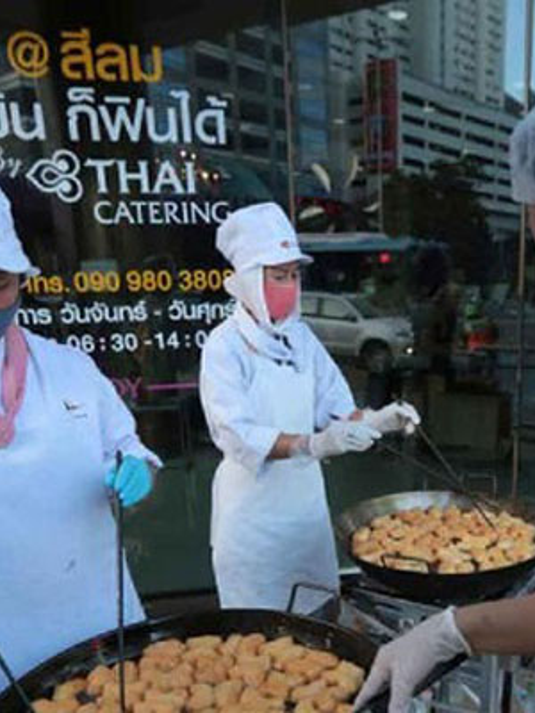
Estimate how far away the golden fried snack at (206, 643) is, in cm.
167.0
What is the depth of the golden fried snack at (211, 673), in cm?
157.0
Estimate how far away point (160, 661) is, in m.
1.59
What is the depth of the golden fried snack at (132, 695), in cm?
148.9
